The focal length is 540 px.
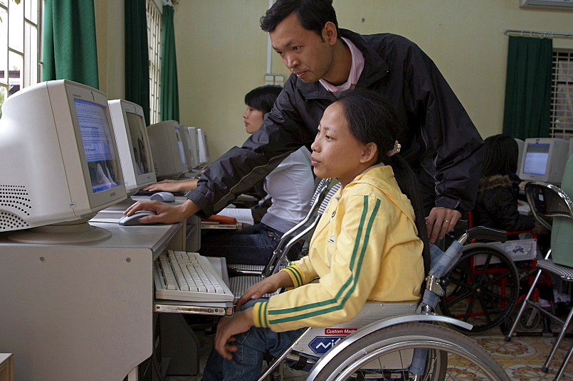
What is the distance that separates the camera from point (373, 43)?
5.57 feet

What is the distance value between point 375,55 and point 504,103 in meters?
6.25

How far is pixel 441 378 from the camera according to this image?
133 cm

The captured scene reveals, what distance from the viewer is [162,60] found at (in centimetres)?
587

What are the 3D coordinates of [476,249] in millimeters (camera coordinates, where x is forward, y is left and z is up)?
(2977, -1045, -327)

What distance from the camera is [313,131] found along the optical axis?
1871 millimetres

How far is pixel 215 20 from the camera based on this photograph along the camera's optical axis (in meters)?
6.88

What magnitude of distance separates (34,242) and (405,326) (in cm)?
83

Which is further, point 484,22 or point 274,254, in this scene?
point 484,22

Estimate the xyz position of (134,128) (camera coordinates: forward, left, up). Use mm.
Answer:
(2208, 625, 257)

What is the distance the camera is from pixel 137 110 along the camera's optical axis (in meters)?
2.27

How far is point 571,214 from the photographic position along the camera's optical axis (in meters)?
2.57

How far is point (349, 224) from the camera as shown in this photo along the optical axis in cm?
116

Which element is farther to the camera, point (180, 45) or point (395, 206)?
point (180, 45)

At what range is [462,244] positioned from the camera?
1271 millimetres

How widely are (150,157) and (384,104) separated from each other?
55.8 inches

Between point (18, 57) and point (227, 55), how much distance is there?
4451 mm

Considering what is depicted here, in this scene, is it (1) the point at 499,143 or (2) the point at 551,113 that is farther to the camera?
(2) the point at 551,113

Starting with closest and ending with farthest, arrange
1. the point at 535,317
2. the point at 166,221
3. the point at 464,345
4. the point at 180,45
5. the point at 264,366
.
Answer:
the point at 464,345 < the point at 166,221 < the point at 264,366 < the point at 535,317 < the point at 180,45

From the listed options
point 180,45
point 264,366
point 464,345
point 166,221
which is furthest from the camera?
point 180,45

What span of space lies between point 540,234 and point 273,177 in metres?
1.85

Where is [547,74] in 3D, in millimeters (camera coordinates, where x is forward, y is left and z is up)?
(7150, -3442, 1525)

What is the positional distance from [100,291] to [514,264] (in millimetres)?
2600
